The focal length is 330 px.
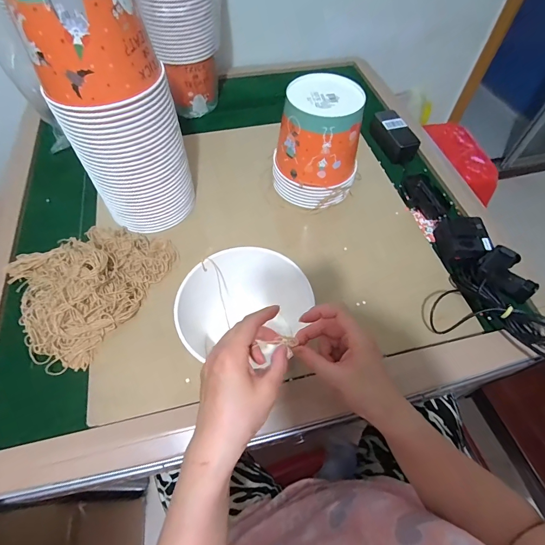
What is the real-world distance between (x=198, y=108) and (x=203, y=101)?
0.077 feet

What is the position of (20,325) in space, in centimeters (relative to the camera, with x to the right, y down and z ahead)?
(-38.3, 8.1, 50.8)

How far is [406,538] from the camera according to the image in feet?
1.030

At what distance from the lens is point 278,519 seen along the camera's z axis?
1.555 ft

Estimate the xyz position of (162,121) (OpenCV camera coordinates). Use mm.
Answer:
(-163, -223, 493)

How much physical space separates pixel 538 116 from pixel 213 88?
1.942 m

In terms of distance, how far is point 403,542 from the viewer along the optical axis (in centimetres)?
31.2

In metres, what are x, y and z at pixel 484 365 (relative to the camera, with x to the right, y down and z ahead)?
(0.317, 0.140, 0.501)

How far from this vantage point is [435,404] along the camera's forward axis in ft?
2.071

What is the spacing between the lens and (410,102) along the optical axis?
1.172 metres

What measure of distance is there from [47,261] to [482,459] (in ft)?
3.779

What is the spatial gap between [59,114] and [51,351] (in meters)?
0.331

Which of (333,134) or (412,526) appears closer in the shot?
(412,526)

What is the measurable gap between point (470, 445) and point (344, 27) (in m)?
1.756

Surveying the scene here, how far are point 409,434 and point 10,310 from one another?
0.587m

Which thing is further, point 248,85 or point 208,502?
point 248,85

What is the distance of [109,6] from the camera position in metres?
0.366

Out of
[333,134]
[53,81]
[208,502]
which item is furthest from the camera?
[333,134]

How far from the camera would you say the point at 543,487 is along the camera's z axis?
71.5 cm

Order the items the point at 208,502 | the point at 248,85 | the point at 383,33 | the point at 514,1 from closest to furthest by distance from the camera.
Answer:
the point at 208,502 → the point at 248,85 → the point at 514,1 → the point at 383,33

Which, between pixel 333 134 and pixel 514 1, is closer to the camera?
pixel 333 134

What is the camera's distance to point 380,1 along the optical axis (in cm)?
141.3

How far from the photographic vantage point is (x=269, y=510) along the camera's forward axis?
497 mm
